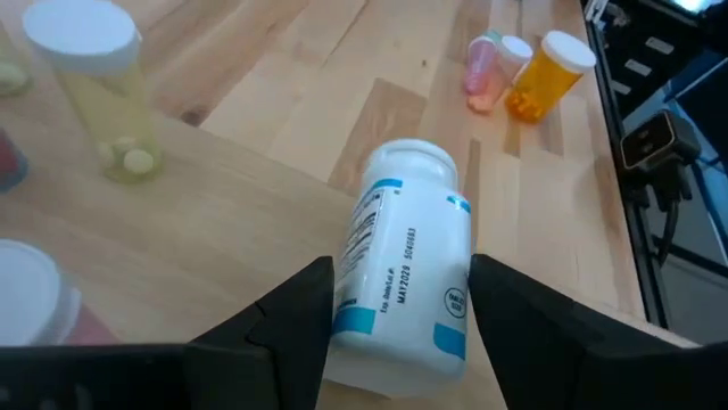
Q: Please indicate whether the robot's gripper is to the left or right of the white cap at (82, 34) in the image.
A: right
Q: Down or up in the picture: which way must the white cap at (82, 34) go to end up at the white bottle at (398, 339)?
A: down
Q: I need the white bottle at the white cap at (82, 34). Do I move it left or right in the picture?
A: left
